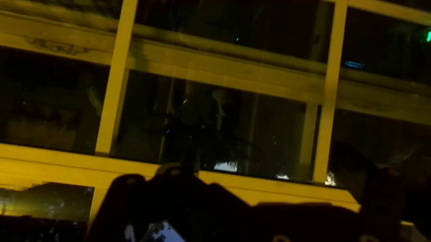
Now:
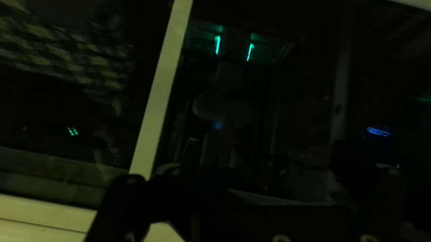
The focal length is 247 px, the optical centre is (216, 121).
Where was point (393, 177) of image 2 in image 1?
on the gripper
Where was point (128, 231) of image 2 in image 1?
on the gripper
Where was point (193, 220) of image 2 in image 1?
on the gripper
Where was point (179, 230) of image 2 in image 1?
on the gripper
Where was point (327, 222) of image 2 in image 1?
on the gripper
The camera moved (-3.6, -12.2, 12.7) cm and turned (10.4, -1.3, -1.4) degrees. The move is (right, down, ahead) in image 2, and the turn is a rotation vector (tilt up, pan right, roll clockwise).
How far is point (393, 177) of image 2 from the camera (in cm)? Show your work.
Match in image 1: it moves with the camera, so can't triangulate
Depth ≈ 11.2 cm
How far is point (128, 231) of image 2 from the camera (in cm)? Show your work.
Match in image 1: it moves with the camera, so can't triangulate
Depth ≈ 8.2 cm
